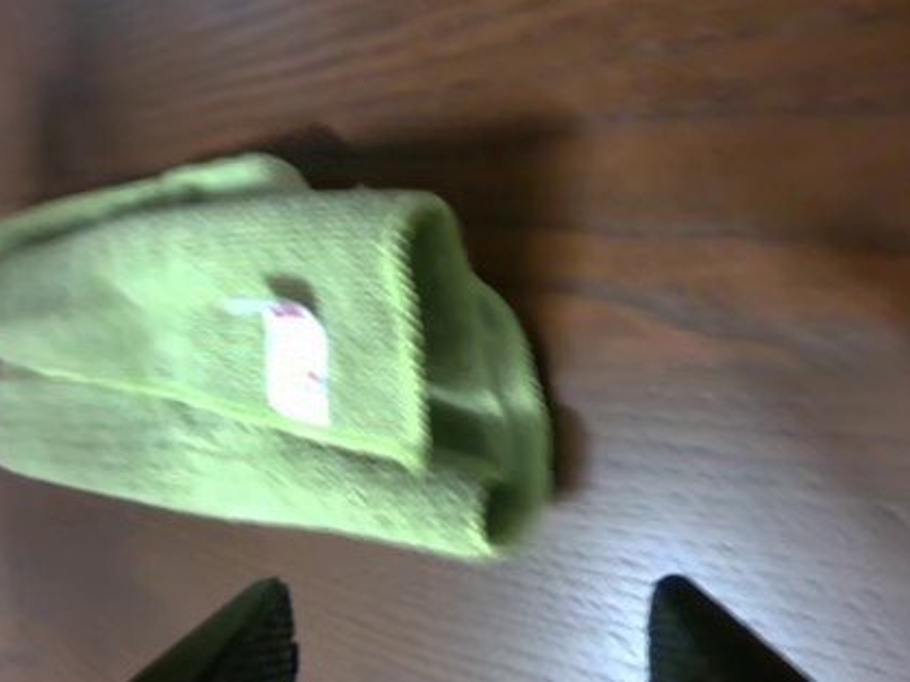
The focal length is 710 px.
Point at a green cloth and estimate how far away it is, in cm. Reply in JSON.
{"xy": [131, 417], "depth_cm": 25.8}
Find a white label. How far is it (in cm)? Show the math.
Location: (297, 338)
Edges: (267, 302), (323, 425)
Size in the image = sqrt((323 - 267)**2 + (425 - 302)**2) = 135 px
Physical size ~ 3.5 cm
Depth = focal length * physical size / size in the image = 710 * 3.5 / 135 = 18.4 cm
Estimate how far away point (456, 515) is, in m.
0.160
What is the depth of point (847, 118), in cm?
13.1
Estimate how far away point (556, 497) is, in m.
0.178
